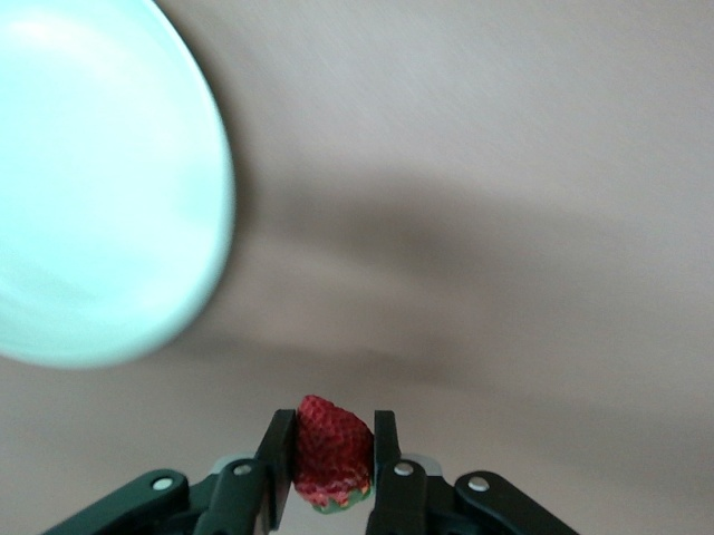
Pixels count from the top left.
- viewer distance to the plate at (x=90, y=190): 21.7 cm
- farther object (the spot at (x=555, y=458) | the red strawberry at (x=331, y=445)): The spot at (x=555, y=458)
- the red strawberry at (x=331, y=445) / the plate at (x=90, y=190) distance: 17.8 cm
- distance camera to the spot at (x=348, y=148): 20.6 cm
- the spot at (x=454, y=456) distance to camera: 25.3 cm
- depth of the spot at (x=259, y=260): 22.5 cm
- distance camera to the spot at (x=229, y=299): 23.3 cm
